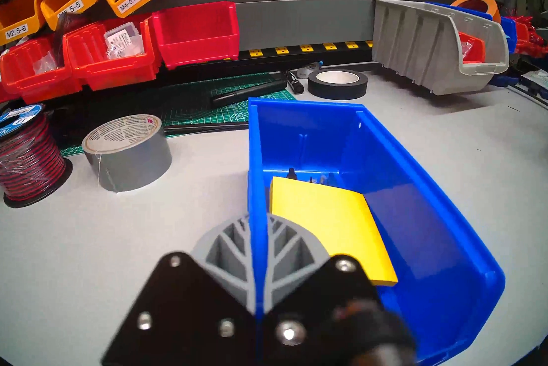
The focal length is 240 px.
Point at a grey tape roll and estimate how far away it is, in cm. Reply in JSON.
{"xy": [128, 153], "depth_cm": 22.7}
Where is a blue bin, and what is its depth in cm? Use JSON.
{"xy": [448, 290], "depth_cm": 10.2}
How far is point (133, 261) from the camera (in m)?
0.178
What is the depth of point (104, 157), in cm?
22.0
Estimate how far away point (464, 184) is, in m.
0.223
